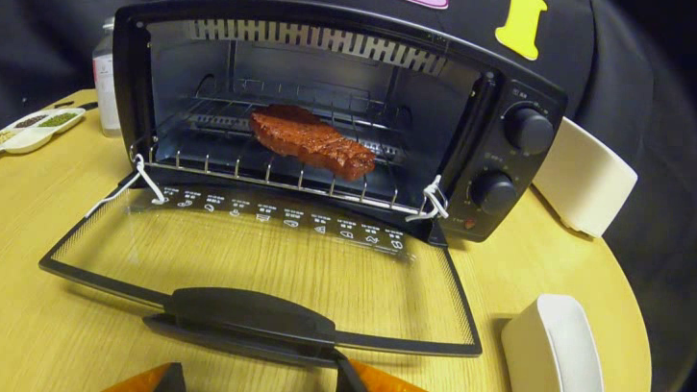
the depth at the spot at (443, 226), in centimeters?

26.7 centimeters

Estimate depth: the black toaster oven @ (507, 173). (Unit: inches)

9.2 inches

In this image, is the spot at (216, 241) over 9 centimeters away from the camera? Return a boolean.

true

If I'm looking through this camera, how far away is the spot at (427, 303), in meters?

0.205 meters

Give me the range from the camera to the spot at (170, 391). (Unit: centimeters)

8.7 centimeters

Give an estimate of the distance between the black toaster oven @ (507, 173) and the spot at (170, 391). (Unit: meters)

0.271 meters

